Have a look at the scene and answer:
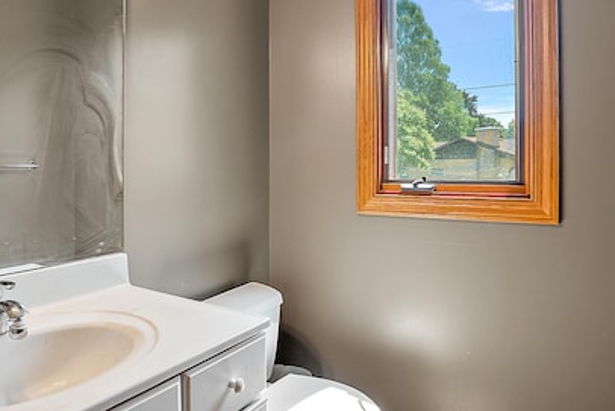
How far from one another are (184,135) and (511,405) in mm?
1460

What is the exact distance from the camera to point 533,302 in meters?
1.70

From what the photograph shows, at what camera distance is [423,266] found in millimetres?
1835

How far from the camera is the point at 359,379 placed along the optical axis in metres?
1.99

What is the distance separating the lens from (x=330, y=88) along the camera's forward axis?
1936mm

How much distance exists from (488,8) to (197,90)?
3.56 feet

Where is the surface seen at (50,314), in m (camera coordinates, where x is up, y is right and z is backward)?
(-0.26, -0.62, -1.09)

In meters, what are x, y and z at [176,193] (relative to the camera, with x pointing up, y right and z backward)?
(0.04, -0.46, -1.60)

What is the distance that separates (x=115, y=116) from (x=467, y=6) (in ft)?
4.33

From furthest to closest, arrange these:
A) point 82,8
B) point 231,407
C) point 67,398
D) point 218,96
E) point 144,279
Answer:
1. point 218,96
2. point 144,279
3. point 82,8
4. point 231,407
5. point 67,398

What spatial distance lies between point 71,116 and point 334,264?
1.18 m

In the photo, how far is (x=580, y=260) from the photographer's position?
162 cm

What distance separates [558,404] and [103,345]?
1464mm

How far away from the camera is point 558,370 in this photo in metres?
1.68

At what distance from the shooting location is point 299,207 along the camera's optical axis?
205 cm

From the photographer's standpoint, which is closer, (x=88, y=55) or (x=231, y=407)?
(x=231, y=407)

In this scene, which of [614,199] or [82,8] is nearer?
[82,8]

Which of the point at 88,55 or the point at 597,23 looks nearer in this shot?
the point at 88,55

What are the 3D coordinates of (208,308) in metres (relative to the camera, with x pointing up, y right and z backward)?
(-0.25, -0.25, -1.17)

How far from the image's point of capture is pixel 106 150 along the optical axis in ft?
4.42

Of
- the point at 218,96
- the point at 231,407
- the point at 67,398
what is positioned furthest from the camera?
the point at 218,96

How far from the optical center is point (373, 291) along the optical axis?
193cm

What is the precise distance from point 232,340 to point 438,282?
104 centimetres
